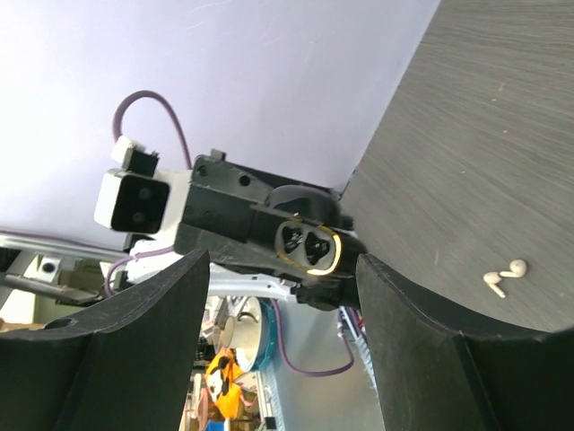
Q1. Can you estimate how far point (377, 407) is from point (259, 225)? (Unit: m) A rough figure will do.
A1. about 0.44 m

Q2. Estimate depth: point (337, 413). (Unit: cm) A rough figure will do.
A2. about 63 cm

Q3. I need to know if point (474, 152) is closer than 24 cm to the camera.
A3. no

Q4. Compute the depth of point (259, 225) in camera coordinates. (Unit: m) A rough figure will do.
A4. about 0.25 m

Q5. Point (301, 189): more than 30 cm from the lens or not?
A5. no

